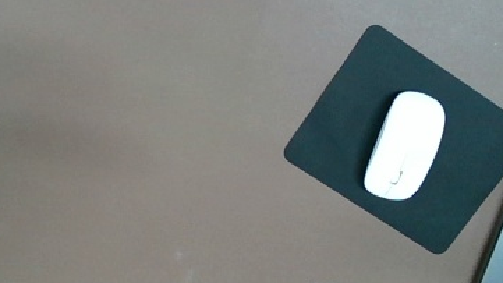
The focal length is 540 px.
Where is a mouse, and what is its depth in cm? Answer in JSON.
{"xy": [410, 135], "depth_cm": 52.8}
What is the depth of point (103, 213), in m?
0.56
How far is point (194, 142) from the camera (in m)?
0.55
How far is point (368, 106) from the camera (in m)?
0.54
